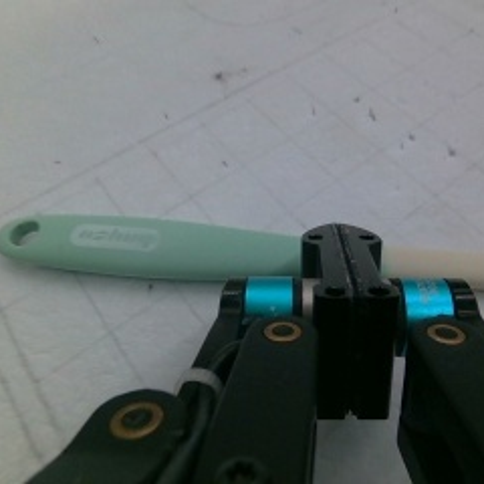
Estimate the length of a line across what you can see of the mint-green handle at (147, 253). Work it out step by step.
Actual size ~ 1.6 cm
Edge pixels: (146, 277), (150, 221)
Size in the image = sqrt((150 - 146)**2 + (277 - 221)**2) = 56 px
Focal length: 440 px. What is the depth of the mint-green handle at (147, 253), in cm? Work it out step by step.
Depth = focal length * actual size / size in the image = 440 * 1.6 / 56 = 12.6 cm
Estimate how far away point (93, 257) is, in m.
0.118
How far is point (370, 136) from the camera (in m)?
0.151
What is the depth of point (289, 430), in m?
0.050
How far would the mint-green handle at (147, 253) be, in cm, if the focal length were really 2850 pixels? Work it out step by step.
Depth = focal length * actual size / size in the image = 2850 * 1.6 / 56 = 81.4 cm
